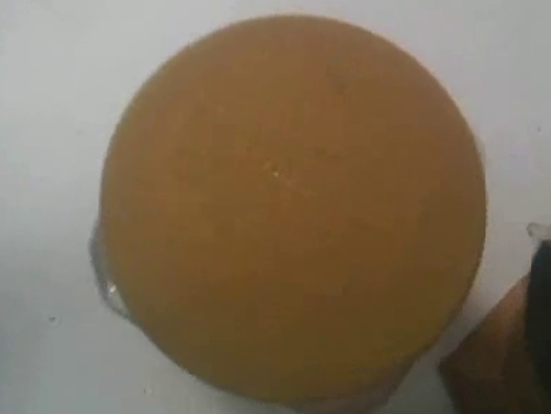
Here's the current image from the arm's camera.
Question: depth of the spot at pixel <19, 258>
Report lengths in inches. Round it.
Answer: About 13 in.

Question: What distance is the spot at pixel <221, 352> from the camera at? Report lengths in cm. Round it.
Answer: About 15 cm.

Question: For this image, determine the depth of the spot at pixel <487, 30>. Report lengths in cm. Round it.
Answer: About 34 cm.

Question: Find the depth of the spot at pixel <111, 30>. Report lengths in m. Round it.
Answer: About 0.34 m.

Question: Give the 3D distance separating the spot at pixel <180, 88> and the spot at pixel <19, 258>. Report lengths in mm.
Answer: About 190 mm.

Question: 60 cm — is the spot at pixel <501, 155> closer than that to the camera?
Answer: Yes.

